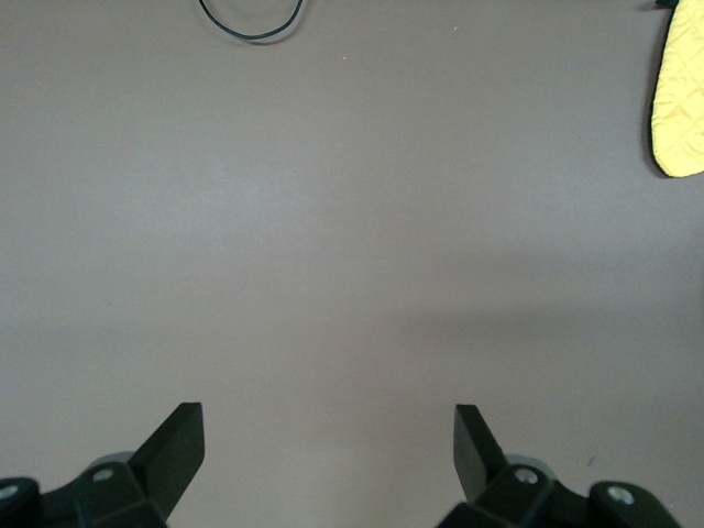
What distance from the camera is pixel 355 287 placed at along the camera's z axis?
0.609 metres

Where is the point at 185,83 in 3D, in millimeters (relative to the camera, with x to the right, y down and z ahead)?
(-238, -259, 591)

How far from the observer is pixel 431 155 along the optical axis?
590mm

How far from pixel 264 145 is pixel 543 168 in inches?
15.37

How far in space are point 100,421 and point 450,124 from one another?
677 mm

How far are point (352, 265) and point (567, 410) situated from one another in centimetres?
38.0

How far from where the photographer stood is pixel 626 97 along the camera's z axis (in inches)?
22.75

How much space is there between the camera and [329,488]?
0.643m

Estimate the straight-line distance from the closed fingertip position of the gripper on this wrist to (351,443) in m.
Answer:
0.510

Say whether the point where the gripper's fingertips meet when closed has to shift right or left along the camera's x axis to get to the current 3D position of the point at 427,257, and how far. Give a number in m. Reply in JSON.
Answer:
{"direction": "right", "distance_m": 0.111}

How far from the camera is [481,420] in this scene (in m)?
0.137

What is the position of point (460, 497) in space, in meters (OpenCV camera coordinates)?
(0.158, 0.346, 0.639)

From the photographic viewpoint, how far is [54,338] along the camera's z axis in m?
0.632

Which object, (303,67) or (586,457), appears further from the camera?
(586,457)

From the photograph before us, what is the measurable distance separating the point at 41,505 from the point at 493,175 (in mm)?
588

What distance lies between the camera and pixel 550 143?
58.6cm

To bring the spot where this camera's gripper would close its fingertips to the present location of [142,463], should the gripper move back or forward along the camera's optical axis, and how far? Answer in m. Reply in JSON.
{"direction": "back", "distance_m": 0.049}

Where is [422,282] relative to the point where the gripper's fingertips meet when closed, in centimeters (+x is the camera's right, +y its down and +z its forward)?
(10.6, -4.3, 44.1)

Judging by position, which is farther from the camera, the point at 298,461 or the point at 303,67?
the point at 298,461

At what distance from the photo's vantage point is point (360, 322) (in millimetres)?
614

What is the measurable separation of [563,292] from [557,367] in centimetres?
11.1

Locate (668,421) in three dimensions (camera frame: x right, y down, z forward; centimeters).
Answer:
(45.9, 22.5, 62.0)

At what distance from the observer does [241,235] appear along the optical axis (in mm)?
609

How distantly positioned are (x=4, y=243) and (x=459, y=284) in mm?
664
